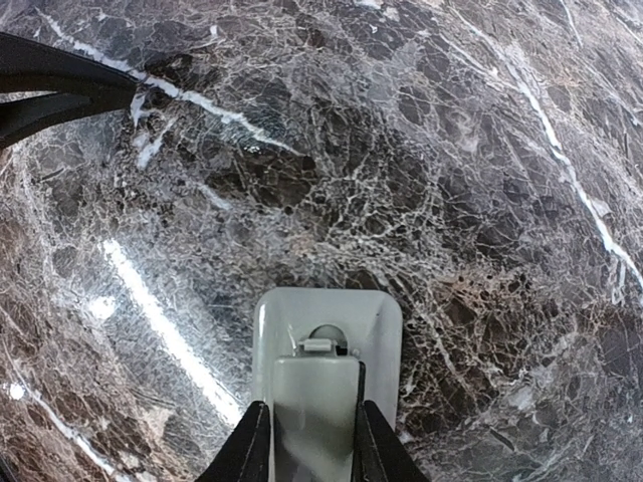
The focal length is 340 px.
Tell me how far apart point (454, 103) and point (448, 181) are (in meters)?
0.04

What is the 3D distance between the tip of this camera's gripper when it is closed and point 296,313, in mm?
32

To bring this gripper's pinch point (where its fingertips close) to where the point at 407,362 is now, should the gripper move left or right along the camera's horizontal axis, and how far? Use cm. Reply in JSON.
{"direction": "right", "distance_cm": 3.5}

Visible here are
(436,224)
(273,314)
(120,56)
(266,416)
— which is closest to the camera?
(266,416)

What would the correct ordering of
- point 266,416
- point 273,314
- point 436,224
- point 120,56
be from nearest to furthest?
point 266,416 < point 273,314 < point 436,224 < point 120,56

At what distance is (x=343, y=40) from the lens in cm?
14.5

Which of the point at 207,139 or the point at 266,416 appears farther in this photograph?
the point at 207,139

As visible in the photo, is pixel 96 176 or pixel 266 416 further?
pixel 96 176

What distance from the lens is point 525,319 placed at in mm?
119

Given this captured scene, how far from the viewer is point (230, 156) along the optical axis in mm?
137

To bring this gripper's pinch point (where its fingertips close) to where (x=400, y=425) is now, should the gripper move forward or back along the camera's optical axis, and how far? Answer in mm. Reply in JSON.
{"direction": "forward", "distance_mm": 22}

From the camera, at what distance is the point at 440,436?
0.372 feet

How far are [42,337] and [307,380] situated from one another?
0.450ft

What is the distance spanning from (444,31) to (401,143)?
0.07 m

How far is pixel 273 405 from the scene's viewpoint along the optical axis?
0.306 ft

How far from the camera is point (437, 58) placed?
0.461 ft

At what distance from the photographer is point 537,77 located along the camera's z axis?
5.39 inches

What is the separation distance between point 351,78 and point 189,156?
7.8 centimetres

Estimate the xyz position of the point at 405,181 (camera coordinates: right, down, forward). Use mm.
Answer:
(37, -24, 131)

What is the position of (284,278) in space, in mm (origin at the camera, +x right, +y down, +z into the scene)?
(-10, 14, 128)

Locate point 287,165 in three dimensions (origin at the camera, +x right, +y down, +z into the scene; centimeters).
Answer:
(-1.0, -3.1, 13.5)

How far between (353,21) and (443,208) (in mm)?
103

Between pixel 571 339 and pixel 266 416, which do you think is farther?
pixel 571 339

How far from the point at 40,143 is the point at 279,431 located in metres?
0.19

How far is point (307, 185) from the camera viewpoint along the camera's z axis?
13.3cm

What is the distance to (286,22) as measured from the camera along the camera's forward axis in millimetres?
149

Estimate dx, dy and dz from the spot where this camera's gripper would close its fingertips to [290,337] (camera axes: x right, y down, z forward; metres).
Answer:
(-0.007, -0.022, 0.009)
